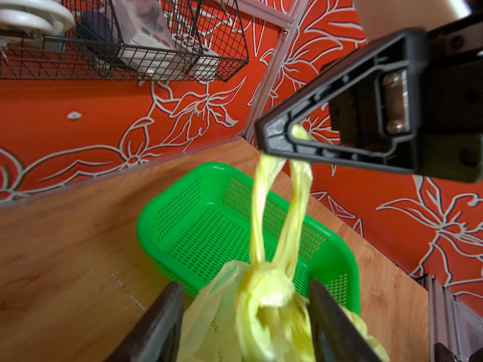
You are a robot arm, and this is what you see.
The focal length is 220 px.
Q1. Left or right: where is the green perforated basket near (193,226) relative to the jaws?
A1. Easy: left.

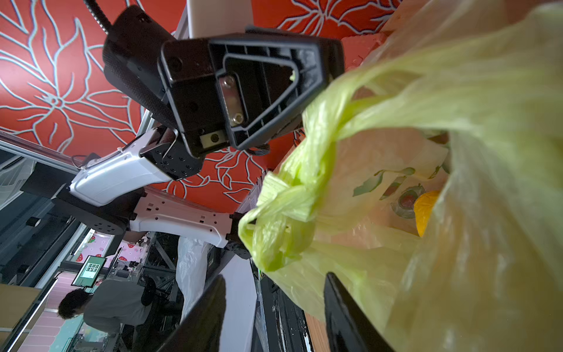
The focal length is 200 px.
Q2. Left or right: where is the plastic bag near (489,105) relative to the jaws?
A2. Easy: right.

